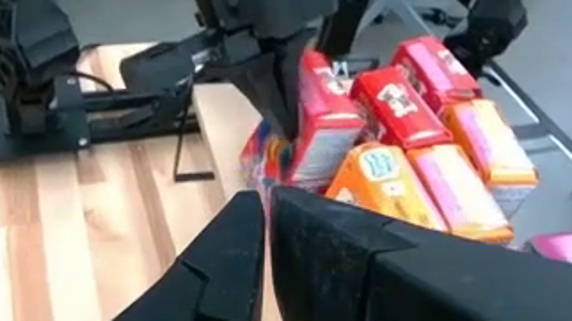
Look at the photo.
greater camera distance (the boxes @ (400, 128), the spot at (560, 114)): the spot at (560, 114)
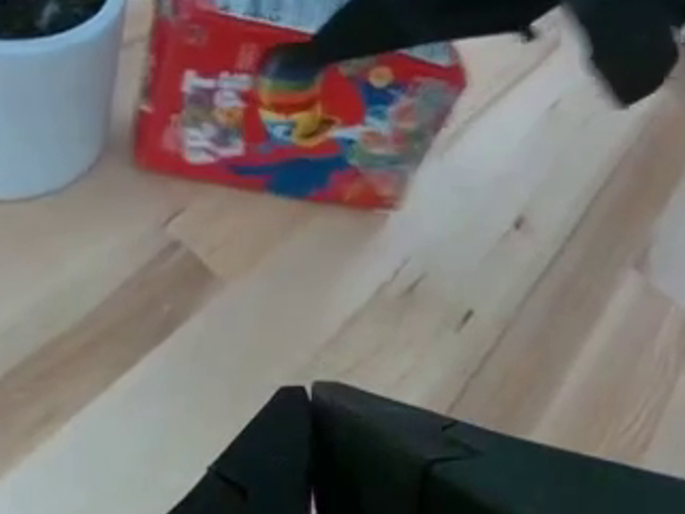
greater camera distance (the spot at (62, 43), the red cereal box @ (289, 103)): the red cereal box @ (289, 103)
